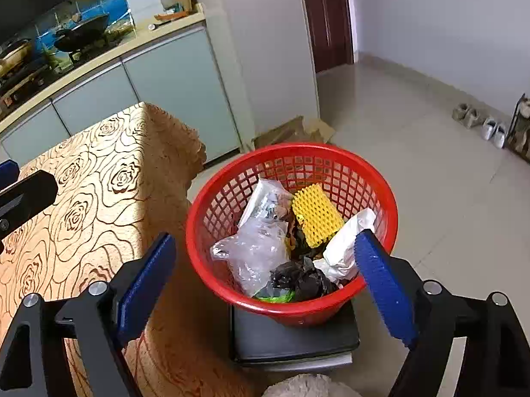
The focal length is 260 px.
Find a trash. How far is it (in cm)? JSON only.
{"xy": [257, 249], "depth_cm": 26.7}
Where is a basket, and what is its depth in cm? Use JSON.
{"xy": [352, 183], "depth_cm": 29.6}
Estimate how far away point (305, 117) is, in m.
1.157
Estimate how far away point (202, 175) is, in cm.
134.4
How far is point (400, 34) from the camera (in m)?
1.623
